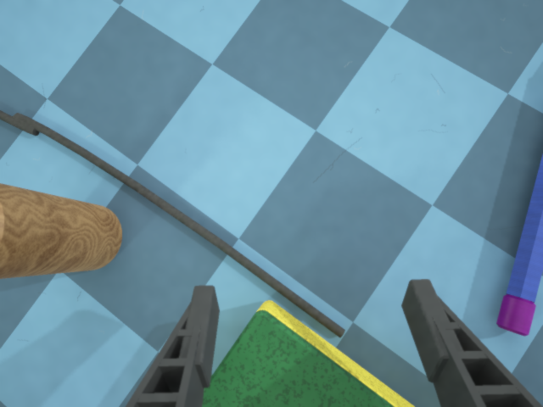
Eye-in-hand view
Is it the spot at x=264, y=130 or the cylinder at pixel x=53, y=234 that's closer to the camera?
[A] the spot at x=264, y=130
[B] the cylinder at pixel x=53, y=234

B

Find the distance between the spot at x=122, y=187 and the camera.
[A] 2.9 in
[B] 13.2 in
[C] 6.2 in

C

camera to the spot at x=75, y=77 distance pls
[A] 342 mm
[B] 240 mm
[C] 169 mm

C

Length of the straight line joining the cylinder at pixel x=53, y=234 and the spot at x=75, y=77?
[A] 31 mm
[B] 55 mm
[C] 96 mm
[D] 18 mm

C

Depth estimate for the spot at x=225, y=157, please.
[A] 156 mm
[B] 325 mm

A

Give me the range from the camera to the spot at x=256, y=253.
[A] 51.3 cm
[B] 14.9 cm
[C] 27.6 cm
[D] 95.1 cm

B

